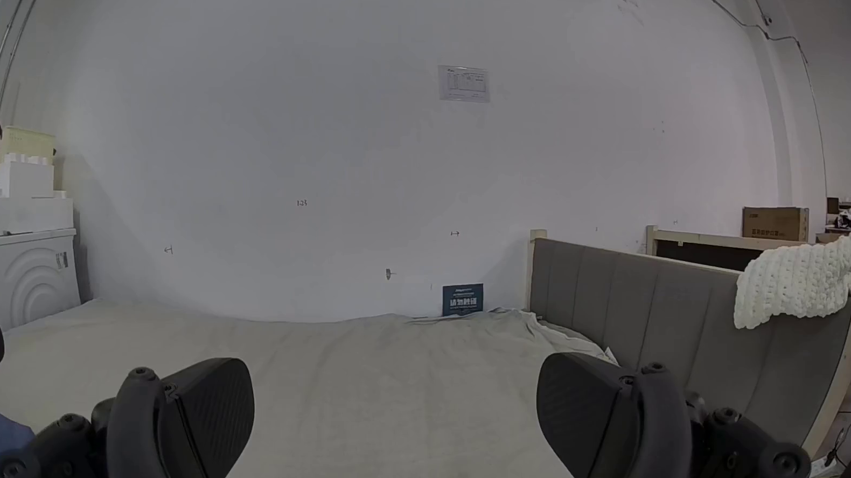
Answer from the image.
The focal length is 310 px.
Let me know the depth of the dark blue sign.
123.8 cm
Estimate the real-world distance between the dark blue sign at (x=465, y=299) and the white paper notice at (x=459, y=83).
91.9 cm
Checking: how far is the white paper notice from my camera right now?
122.2 cm
